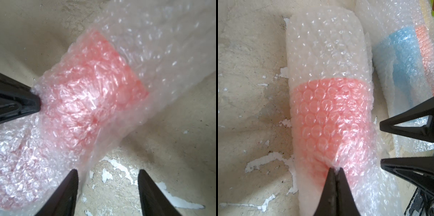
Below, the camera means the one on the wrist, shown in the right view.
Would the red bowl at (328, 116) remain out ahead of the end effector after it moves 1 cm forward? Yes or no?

yes

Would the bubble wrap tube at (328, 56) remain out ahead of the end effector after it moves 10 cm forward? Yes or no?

no

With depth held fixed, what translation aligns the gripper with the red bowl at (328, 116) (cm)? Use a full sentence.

Lining up the fingers on the red bowl at (328, 116) means moving them 0.6 cm to the left and 3.8 cm up.

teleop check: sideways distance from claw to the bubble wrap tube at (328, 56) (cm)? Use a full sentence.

The sideways correction needed to align the end effector with the bubble wrap tube at (328, 56) is 0.7 cm to the left.

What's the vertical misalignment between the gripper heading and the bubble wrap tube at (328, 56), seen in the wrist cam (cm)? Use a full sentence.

From the hand camera's perspective, the bubble wrap tube at (328, 56) is offset from the gripper centerline by 7.7 cm up.

